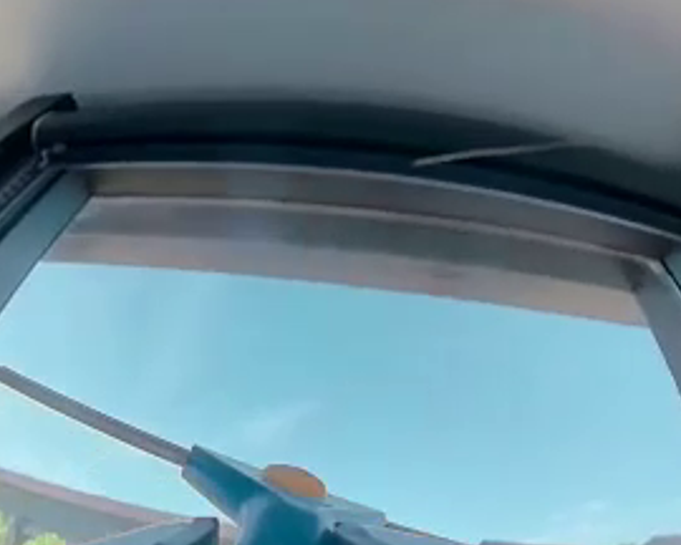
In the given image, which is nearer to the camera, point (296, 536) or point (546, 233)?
point (296, 536)

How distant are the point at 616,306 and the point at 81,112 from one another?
735 millimetres

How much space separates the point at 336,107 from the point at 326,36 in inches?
3.85

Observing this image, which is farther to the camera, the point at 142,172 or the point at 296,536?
the point at 142,172

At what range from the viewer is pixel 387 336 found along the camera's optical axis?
0.440 metres

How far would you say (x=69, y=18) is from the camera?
367 mm

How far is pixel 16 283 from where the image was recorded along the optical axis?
302mm

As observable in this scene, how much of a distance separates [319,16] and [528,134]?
25.3 cm

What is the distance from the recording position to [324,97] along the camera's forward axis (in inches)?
17.72

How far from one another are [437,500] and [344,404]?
0.134 meters

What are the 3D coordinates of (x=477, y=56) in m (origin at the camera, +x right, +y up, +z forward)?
(0.158, 0.245, 0.411)

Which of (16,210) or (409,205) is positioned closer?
(16,210)

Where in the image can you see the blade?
(79, 415)

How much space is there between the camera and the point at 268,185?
0.427 meters

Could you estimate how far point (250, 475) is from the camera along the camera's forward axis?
11.3cm

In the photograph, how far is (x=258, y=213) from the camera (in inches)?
18.14

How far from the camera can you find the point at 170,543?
0.223ft

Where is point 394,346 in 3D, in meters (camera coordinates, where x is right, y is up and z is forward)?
(0.064, -0.084, 0.433)
